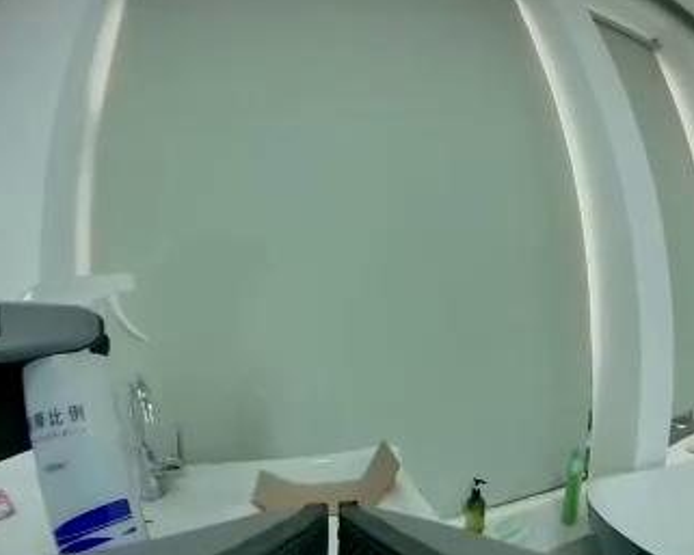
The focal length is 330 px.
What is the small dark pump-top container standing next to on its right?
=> A green bottle
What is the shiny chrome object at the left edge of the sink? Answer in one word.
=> Faucet
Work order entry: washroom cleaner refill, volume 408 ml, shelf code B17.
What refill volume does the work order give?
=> 408 ml
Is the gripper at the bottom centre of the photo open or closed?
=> Nearly closed
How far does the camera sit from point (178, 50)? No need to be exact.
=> about 89 cm
